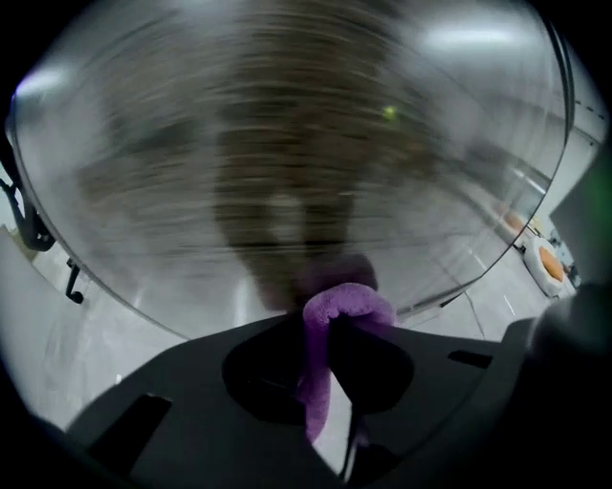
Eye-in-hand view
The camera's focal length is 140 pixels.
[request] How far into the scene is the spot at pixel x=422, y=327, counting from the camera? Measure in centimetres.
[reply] 40.3 cm
